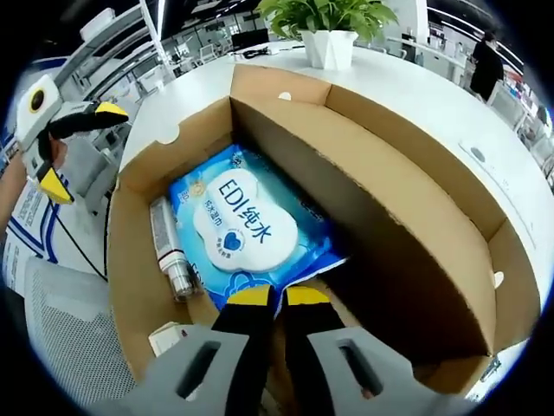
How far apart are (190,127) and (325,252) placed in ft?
0.565

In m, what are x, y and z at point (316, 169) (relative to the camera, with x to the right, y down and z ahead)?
(0.022, -0.021, 0.103)

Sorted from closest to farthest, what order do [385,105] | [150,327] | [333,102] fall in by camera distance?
[150,327] → [333,102] → [385,105]

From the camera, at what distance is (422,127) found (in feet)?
0.712

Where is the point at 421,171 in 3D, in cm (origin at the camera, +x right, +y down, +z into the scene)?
(16.0, -3.8, 15.4)

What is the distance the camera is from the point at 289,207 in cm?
14.4

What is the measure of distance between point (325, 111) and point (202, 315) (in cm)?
26.8

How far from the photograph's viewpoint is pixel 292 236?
0.132m

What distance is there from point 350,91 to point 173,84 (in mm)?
1195

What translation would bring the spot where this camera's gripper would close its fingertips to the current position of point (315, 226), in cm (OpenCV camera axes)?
(1.6, -4.0, 0.2)

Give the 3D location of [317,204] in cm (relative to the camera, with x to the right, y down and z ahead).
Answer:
(2.8, -0.1, 12.6)

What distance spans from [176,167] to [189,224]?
71mm

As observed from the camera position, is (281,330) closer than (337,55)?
Yes

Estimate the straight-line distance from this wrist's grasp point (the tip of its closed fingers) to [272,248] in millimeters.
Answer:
29

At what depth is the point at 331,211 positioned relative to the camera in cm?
11.3

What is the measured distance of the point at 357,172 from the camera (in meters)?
0.083

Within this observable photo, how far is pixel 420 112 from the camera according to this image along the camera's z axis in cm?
24.2

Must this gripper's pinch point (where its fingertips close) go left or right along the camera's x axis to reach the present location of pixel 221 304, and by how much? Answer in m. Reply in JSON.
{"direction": "left", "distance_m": 0.056}

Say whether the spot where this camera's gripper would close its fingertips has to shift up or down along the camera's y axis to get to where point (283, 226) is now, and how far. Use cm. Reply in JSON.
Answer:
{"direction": "up", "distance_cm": 3.9}

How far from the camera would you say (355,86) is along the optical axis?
1.059ft

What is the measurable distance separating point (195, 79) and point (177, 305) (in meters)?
1.003

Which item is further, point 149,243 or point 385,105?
point 385,105

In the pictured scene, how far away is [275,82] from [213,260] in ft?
0.671

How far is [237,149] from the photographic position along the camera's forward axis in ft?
0.637

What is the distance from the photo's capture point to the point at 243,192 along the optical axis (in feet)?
0.516

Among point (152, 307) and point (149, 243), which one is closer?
point (152, 307)

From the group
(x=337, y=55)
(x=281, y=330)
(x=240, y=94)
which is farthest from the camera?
(x=337, y=55)
